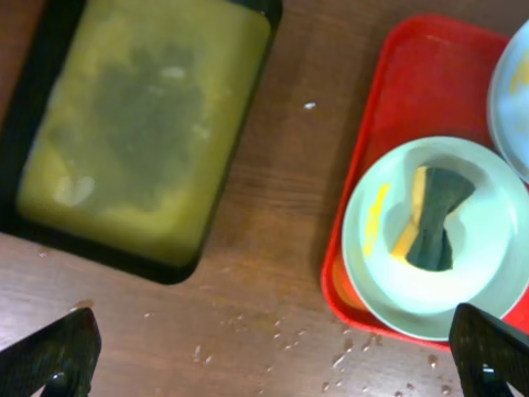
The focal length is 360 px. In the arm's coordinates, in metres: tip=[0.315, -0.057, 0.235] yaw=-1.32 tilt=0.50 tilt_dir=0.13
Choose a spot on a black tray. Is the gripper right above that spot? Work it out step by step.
Black tray: at (1, 211)
Where the gripper would land: (259, 245)
Gap right in the image ≈ -0.221 m
Gap up in the image ≈ 0.031 m
Image right, in the arm's axes = (cos(yaw), sin(yaw)) = (cos(-1.32), sin(-1.32)) = (0.248, -0.969)
Image up, in the arm's axes = (-sin(yaw), cos(yaw)) = (0.969, 0.248)
Move = gap right × image right + gap up × image up = -0.221 × (0.248, -0.969) + 0.031 × (0.969, 0.248) = (-0.025, 0.222) m
Goal = tip + move = (0.315, -0.057) + (-0.025, 0.222) = (0.290, 0.165) m
Length of the move = √((-0.025)² + 0.222²) = 0.223 m
Lined up (within 0.02 m)? 0.223 ≥ 0.02, so no
